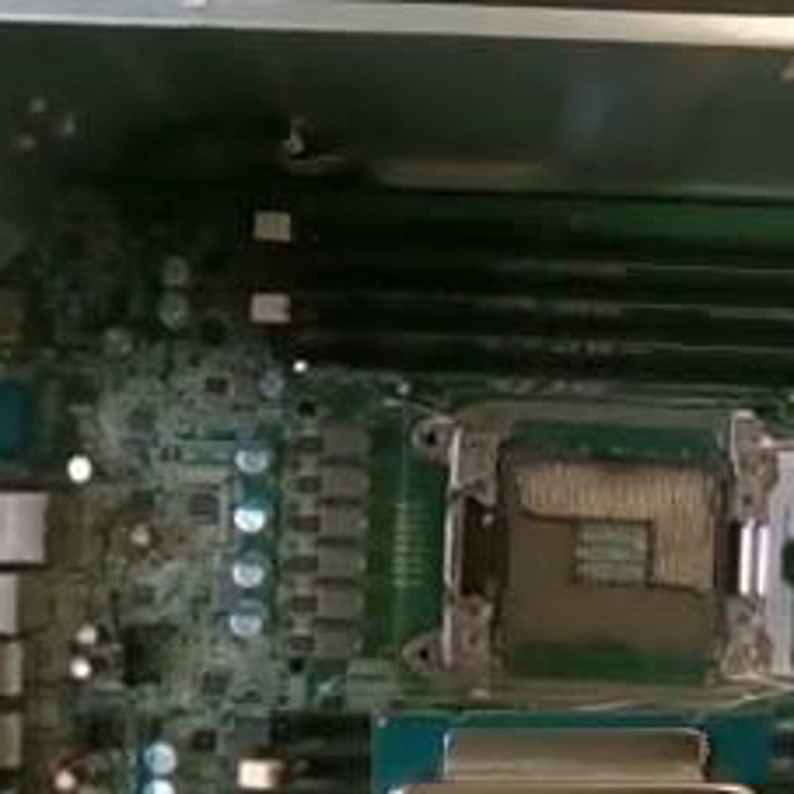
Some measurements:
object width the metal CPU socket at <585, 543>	0.075 m
